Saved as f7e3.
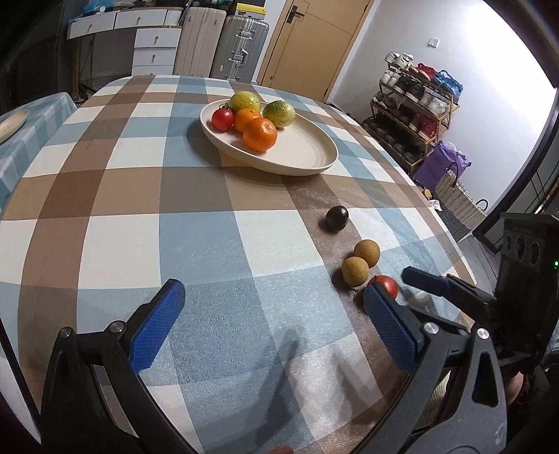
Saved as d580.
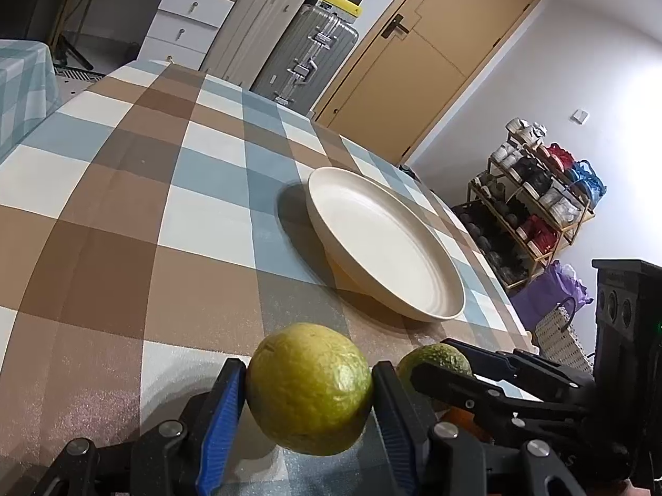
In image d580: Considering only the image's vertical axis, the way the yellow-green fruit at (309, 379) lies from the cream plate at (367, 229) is down.
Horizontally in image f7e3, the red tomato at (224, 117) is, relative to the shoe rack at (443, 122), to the left.
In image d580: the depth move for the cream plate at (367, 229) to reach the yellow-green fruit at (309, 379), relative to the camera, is closer
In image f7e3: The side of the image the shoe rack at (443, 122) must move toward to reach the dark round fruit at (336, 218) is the left.
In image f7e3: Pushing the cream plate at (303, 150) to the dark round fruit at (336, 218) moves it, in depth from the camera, closer
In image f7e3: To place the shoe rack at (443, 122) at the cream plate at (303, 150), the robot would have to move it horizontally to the left in the image.
